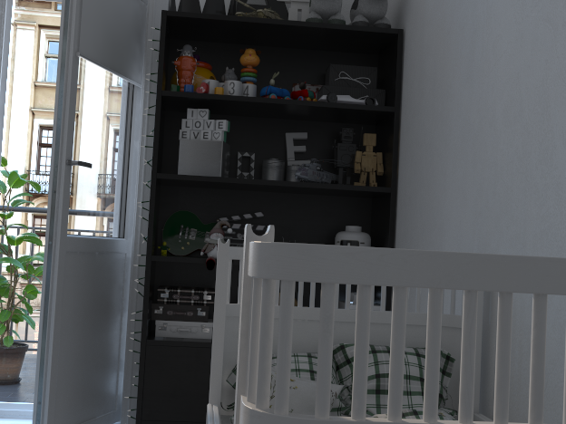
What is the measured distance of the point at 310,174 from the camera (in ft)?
10.0

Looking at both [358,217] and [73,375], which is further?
[358,217]

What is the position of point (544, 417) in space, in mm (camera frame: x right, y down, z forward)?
(538, 422, 1664)

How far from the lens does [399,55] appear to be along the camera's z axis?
3043mm

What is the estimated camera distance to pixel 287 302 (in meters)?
0.68

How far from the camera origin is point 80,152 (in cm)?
297

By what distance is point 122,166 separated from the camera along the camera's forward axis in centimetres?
333

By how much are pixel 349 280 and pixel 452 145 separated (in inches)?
70.5

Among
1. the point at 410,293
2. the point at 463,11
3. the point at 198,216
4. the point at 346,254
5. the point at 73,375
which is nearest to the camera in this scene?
the point at 346,254

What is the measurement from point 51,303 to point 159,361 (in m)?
0.44

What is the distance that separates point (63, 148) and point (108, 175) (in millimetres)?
357

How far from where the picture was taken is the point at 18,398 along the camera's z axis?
3.91 metres

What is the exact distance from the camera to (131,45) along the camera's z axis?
330cm

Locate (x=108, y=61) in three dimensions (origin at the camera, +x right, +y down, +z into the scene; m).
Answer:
(-0.68, -0.59, 3.11)

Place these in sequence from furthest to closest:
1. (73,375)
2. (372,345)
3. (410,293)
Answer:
1. (73,375)
2. (410,293)
3. (372,345)

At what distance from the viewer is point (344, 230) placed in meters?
3.33

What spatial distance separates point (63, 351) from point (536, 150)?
1.86 meters

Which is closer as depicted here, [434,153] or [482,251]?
[482,251]

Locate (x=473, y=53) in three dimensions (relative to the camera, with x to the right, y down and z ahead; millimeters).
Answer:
(530, -444, 2248)

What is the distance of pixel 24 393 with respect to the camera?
4035 mm

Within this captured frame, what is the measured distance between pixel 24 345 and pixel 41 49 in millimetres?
22651

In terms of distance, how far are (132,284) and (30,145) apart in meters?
23.2

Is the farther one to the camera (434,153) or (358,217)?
(358,217)
